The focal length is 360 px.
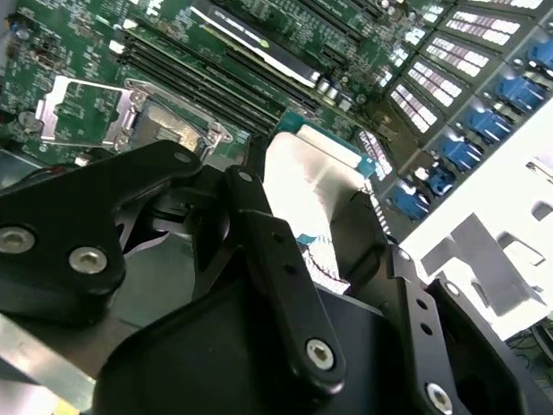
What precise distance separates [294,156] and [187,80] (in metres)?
0.193

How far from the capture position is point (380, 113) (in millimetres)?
267

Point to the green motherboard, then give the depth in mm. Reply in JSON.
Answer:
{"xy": [283, 29], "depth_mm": 273}

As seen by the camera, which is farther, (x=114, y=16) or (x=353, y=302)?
(x=114, y=16)

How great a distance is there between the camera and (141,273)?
0.313 meters

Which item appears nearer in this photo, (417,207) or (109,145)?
(417,207)

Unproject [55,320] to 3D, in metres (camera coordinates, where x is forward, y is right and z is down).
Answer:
(0.061, -0.039, 0.020)

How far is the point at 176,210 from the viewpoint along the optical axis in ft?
0.347

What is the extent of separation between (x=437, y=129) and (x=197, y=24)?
195mm

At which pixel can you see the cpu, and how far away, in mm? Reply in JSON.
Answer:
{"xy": [311, 172], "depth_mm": 145}

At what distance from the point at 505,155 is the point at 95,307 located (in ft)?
0.591

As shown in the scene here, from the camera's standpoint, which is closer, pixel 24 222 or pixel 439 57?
pixel 24 222

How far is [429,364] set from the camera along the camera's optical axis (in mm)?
74

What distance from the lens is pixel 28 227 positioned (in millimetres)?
65

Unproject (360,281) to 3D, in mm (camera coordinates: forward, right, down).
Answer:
(125, 29, 26)

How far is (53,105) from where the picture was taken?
26.1 cm

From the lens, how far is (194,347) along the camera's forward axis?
2.44 inches

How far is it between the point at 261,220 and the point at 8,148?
0.349 m

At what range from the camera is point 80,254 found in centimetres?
6.5
